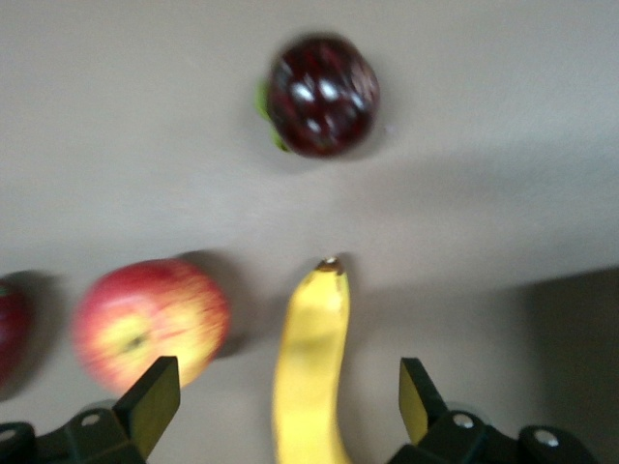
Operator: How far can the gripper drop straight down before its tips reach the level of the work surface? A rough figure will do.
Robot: approximately 76mm
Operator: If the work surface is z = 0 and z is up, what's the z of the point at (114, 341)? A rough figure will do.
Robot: approximately 64mm
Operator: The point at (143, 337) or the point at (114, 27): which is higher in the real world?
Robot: the point at (143, 337)
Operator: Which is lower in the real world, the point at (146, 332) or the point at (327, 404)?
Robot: the point at (327, 404)
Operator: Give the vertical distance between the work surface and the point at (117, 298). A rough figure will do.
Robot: approximately 63mm
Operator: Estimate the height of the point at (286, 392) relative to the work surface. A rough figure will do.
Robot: approximately 40mm
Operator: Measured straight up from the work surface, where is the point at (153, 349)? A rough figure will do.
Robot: approximately 65mm
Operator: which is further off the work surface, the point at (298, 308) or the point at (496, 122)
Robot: the point at (298, 308)
